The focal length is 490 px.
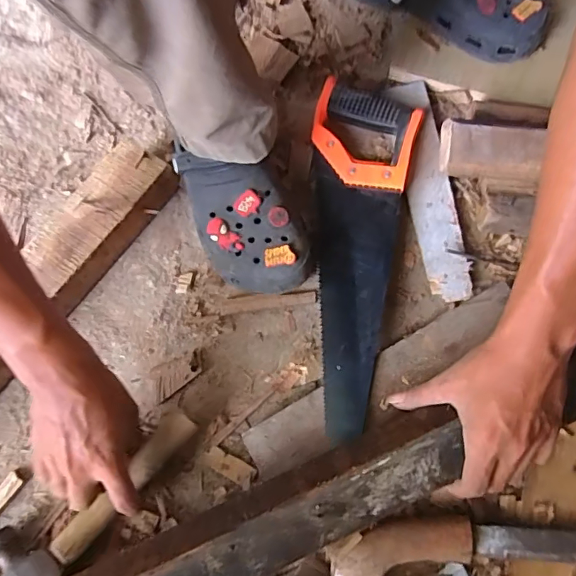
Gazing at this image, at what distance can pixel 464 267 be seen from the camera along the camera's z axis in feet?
1.700

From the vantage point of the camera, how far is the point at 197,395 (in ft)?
1.658

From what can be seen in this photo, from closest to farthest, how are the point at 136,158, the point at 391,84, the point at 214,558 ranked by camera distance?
1. the point at 214,558
2. the point at 136,158
3. the point at 391,84

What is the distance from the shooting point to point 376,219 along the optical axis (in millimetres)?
527

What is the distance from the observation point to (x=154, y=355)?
20.52 inches

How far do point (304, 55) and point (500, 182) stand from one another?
0.288 meters

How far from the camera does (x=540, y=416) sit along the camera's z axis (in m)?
0.341

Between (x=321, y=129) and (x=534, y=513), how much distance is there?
1.505ft

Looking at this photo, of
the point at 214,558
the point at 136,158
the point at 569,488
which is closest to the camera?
the point at 214,558

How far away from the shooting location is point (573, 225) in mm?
301

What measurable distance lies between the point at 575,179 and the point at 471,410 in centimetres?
17.5

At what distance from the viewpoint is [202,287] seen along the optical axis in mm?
543

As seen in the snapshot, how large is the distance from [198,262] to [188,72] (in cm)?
28.0

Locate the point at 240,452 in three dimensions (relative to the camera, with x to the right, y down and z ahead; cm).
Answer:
(-4.7, 16.8, 48.5)

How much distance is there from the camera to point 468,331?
0.481 m

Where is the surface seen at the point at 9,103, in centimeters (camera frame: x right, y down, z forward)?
(-33.6, -22.0, 62.4)

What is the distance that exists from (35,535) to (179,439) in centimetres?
17.1

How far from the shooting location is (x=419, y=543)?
0.422m

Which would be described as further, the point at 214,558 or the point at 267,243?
the point at 267,243

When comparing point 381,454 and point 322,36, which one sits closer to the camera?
point 381,454

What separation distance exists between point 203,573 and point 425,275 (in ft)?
1.175

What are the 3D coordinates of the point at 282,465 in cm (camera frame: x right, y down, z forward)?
(-0.4, 16.9, 44.8)

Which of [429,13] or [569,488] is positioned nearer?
[569,488]
